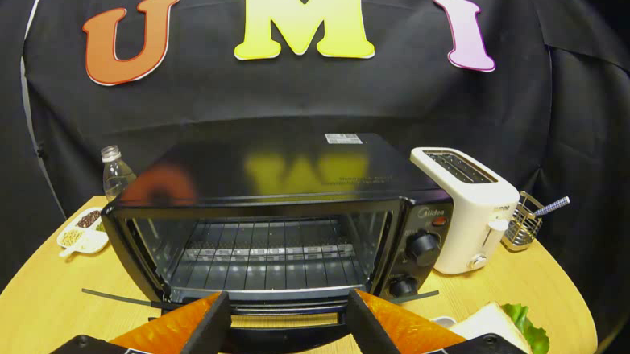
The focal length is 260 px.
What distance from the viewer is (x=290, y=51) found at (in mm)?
528

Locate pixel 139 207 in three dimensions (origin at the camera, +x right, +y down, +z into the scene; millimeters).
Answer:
(-144, 26, 176)

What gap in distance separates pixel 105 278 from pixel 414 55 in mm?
841

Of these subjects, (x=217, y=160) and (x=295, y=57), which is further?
(x=295, y=57)

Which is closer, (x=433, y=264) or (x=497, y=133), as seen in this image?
(x=433, y=264)

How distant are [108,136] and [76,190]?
281 mm

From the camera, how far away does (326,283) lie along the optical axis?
276mm

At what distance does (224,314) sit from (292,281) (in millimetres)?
170

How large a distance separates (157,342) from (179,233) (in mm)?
247

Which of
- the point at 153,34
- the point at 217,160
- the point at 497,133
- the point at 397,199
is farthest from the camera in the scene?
the point at 497,133

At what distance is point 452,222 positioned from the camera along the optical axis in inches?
11.84

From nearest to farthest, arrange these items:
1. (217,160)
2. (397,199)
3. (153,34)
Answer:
(397,199)
(217,160)
(153,34)

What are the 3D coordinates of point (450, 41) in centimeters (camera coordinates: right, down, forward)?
(37.3, -42.0, 53.4)

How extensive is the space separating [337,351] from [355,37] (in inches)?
26.47

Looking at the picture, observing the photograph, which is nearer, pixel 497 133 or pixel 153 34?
pixel 153 34

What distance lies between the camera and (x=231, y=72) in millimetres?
530

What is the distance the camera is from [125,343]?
6.0 cm

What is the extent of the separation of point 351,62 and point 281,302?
56.6 cm

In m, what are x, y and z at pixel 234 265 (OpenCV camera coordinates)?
(-0.103, 0.128, 0.301)

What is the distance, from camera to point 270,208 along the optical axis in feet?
0.619

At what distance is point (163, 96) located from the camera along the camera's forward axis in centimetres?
52.7

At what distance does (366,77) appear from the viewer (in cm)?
56.5

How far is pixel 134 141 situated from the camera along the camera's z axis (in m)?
0.558
